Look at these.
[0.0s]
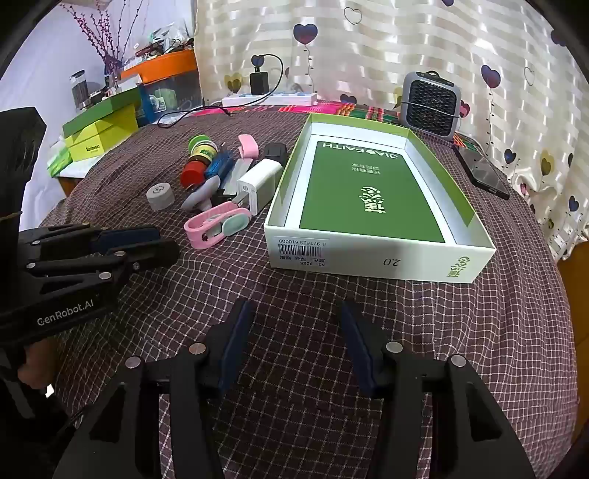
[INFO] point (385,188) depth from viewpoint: 20 cm
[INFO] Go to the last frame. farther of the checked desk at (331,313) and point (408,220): Point (408,220)
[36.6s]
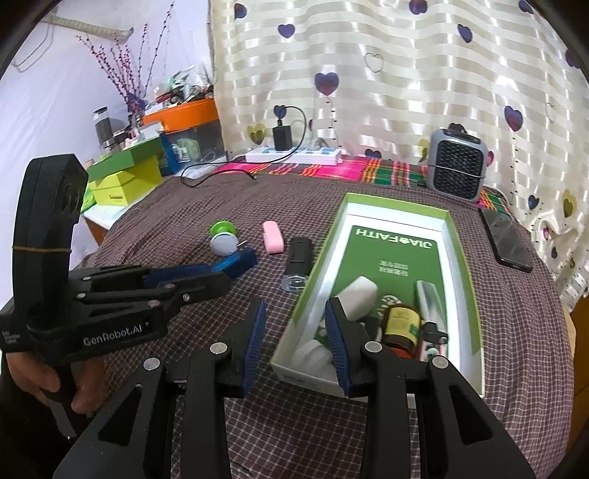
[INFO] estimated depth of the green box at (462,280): 17 cm
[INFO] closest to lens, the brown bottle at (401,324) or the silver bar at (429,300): The brown bottle
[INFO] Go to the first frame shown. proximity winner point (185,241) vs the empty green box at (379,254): The empty green box at (379,254)
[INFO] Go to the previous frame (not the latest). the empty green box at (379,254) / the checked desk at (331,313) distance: 4 cm
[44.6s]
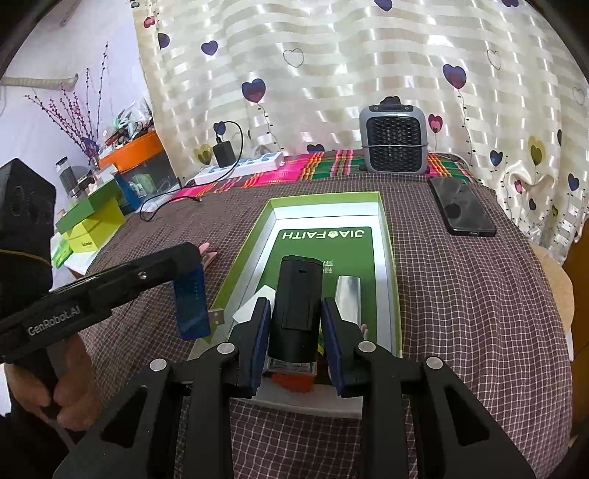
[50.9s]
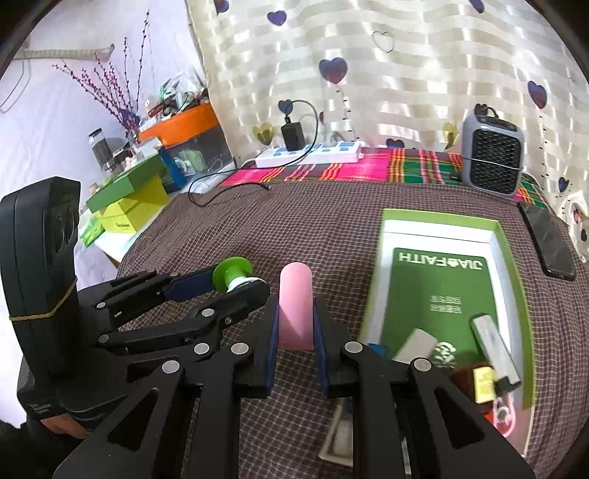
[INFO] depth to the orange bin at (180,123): 47 cm
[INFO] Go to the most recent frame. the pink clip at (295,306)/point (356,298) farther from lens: Point (356,298)
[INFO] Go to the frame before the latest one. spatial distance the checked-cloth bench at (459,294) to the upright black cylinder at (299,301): 16 cm
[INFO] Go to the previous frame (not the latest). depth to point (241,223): 35 cm
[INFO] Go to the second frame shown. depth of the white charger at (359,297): 17 cm
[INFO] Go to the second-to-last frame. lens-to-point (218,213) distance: 40 cm
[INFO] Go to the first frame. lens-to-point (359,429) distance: 8 cm
